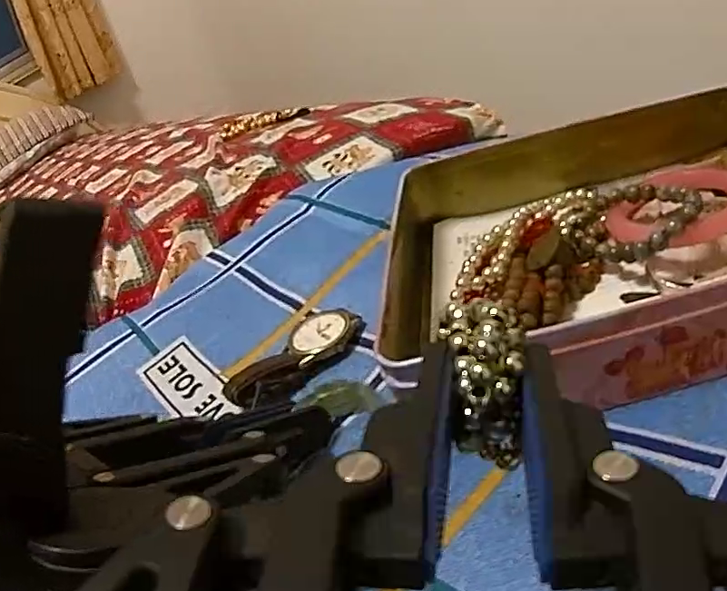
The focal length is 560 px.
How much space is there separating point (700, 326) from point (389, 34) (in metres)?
1.643

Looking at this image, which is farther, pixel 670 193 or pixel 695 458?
pixel 670 193

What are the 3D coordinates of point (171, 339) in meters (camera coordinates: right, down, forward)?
(-0.121, 0.029, 0.334)

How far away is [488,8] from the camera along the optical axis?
4.336 feet

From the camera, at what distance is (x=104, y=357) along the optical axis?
331 mm

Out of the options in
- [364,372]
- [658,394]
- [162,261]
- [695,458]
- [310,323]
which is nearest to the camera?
[695,458]

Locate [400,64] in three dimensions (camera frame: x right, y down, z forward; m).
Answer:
(0.101, -0.722, 1.648)

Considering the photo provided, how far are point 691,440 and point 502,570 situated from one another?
8.0 cm

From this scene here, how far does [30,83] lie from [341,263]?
2.188 m

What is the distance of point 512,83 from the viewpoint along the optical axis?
4.722 feet

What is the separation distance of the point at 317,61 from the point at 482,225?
1.757 meters

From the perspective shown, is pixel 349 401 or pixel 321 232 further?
pixel 321 232

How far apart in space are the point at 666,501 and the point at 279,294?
29.4 cm

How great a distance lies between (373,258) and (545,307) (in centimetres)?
13.2

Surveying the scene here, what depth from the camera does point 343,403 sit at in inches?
9.88

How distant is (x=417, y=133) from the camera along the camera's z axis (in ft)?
1.788

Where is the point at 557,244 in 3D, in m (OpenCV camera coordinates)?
(0.086, -0.022, 0.237)

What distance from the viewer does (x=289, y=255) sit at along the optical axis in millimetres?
368

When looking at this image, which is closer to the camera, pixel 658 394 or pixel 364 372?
pixel 658 394

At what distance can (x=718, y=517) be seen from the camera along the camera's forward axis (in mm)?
63

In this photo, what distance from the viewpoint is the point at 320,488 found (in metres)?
0.077

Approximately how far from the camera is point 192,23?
2.191 m

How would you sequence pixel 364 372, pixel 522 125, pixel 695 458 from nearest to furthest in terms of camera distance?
pixel 695 458 → pixel 364 372 → pixel 522 125
